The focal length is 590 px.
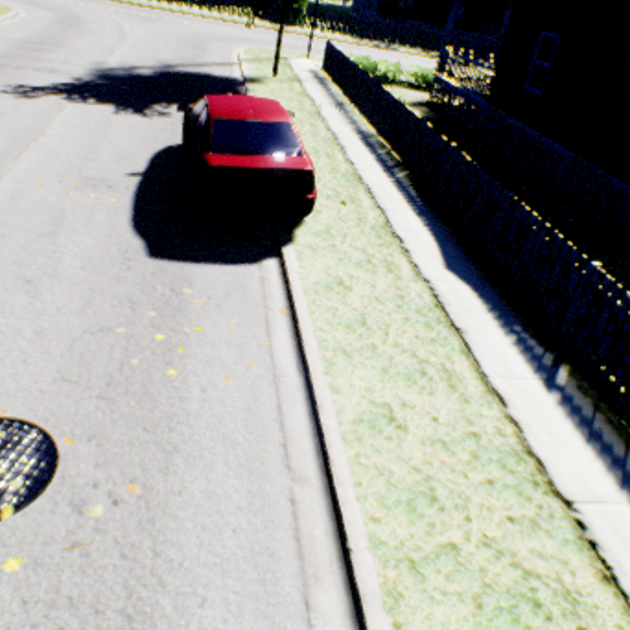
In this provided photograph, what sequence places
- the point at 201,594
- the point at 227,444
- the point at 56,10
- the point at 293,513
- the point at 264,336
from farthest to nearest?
the point at 56,10, the point at 264,336, the point at 227,444, the point at 293,513, the point at 201,594

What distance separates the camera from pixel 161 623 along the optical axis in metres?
4.15

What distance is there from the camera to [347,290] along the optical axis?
8116 millimetres

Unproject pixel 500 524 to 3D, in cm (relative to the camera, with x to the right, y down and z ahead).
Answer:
(156, 172, 518)

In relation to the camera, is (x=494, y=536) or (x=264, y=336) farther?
(x=264, y=336)

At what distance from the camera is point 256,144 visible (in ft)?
29.3

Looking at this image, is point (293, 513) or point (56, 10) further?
point (56, 10)

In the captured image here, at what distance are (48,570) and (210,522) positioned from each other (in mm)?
1146

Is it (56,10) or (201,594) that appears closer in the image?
(201,594)

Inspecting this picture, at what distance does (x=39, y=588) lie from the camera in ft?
13.7

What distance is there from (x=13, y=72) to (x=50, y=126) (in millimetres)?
4650

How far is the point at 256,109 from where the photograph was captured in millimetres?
9538

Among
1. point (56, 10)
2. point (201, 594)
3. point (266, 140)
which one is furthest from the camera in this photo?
point (56, 10)

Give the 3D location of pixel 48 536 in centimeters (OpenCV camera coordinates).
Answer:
(-190, 156, 450)

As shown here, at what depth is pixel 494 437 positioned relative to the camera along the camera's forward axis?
6.09 metres

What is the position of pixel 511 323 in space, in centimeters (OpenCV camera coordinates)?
(272, 8, 816)

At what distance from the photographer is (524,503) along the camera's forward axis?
5416 millimetres

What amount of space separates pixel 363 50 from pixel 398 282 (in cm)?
2922

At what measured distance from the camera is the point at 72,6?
27.4 meters

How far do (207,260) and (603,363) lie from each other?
5.56 metres

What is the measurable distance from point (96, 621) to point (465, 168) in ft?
30.6

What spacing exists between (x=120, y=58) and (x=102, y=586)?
18.9m

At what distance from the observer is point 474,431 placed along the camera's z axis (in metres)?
6.11
